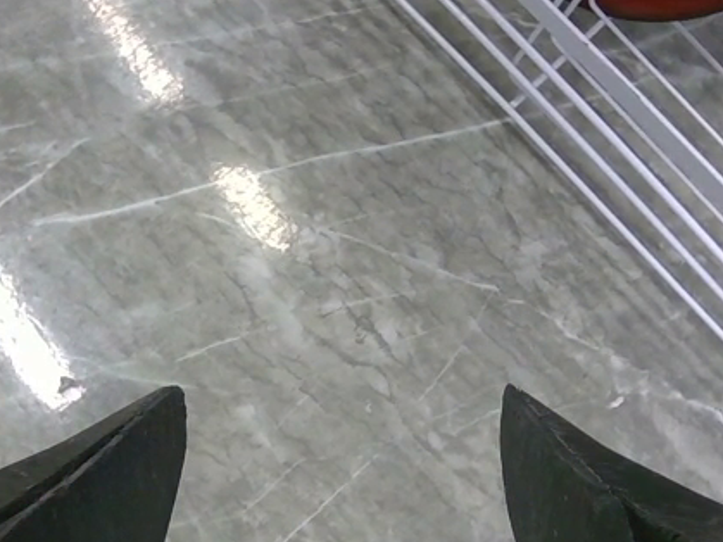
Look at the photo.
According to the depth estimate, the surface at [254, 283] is thirty-three centimetres from the camera.
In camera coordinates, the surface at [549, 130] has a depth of thirty-six centimetres.
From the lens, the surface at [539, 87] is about thirty-seven centimetres away.
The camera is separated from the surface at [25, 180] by thirty-two centimetres.
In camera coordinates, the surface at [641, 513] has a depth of eight centimetres.
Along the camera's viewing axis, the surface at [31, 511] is eight centimetres out.
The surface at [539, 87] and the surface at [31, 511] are thirty-four centimetres apart.
